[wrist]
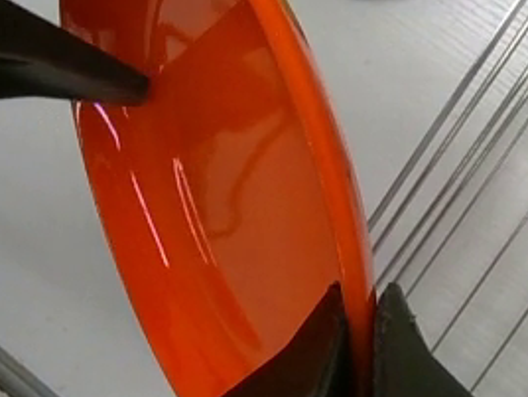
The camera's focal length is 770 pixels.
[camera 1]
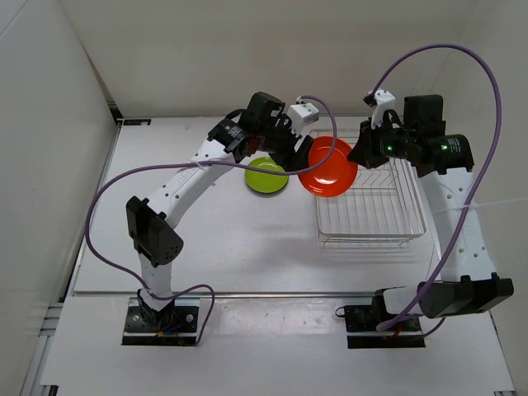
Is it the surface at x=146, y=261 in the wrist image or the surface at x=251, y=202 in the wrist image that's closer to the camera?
The surface at x=251, y=202 in the wrist image.
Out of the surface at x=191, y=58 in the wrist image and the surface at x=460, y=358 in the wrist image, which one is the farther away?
The surface at x=460, y=358 in the wrist image.
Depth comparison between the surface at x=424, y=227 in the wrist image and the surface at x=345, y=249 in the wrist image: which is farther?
The surface at x=424, y=227 in the wrist image.
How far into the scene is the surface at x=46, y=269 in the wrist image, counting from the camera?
Around 21.8 inches.
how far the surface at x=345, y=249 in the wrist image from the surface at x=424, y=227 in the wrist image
Around 13.4 inches.
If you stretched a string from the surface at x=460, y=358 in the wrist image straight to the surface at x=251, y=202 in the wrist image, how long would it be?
Around 11.0 inches.
